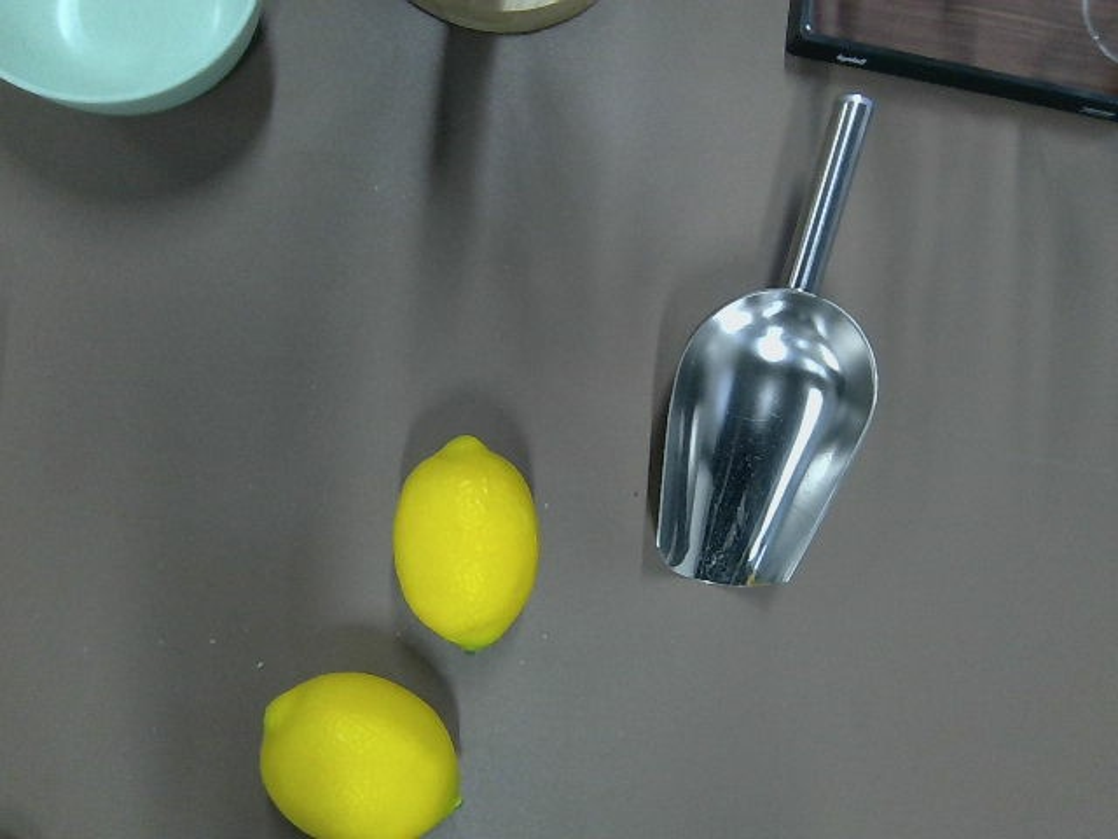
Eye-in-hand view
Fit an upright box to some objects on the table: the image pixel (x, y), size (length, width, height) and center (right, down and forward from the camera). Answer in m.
1. metal scoop: [772, 401]; [0.229, 0.092, 0.055]; [0.108, -0.032, 0.391] m

